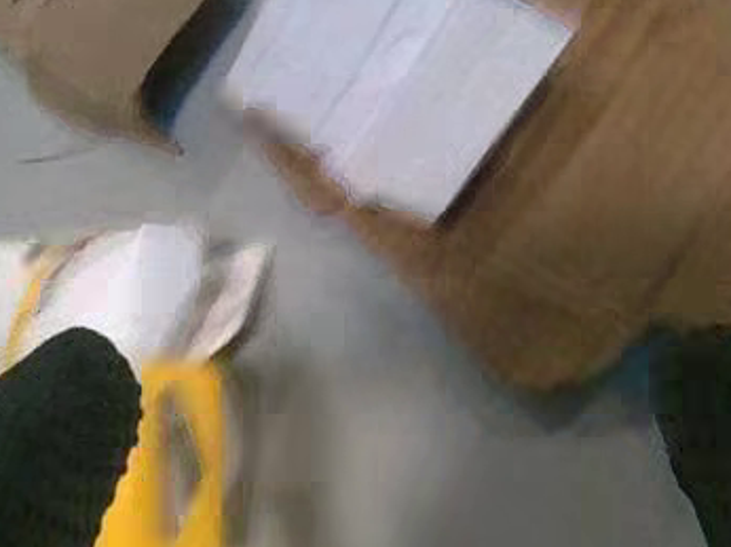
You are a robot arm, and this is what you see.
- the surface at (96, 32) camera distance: 228 mm.
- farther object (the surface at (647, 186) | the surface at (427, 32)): The surface at (427, 32).
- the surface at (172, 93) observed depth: 223 mm.
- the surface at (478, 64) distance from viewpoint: 154 mm.
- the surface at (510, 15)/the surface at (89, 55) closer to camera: The surface at (510, 15).
